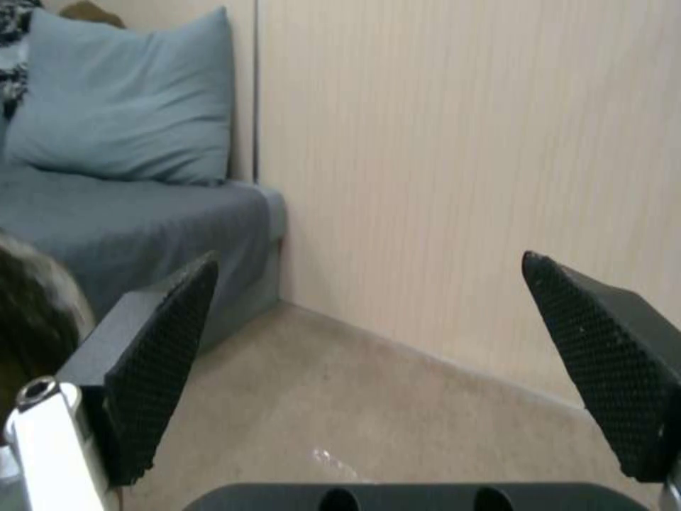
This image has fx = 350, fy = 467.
the spot at x=407, y=128 camera distance (cm): 84.2
the spot at x=201, y=420 depth (cm): 68.7
larger camera distance the spot at x=245, y=155 or the spot at x=347, y=147: spot at x=245, y=155
